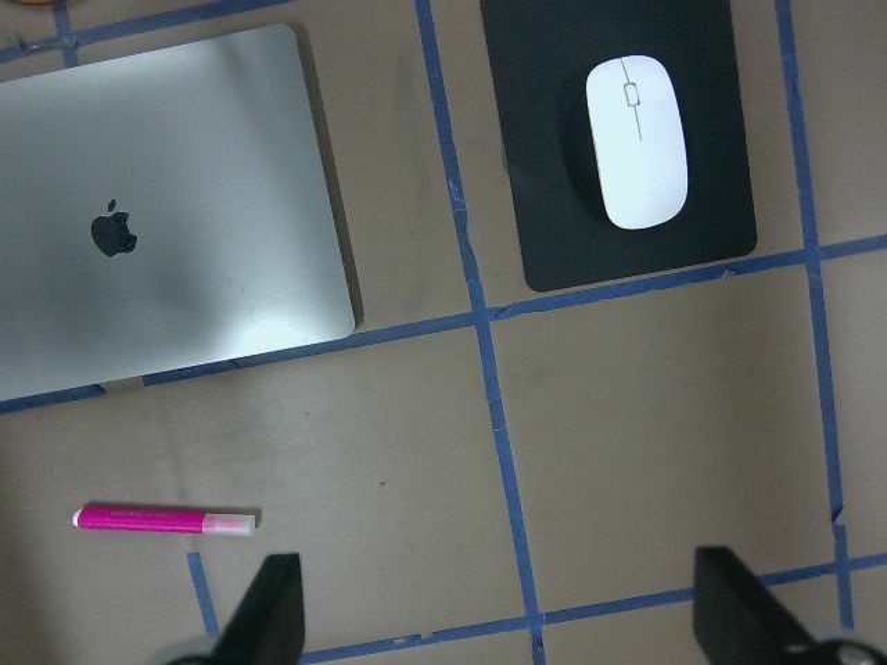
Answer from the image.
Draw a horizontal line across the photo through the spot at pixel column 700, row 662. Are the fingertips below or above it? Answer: Above.
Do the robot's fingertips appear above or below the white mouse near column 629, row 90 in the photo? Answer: Below.
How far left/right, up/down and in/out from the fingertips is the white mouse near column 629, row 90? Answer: Right: 4.2 inches, up: 7.3 inches and forward: 11.0 inches.
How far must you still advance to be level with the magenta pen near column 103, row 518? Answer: Approx. 12.1 inches.
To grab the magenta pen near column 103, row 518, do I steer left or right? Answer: Left.
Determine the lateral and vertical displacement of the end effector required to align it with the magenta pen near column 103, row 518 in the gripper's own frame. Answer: Left: 10.6 inches and down: 4.6 inches.
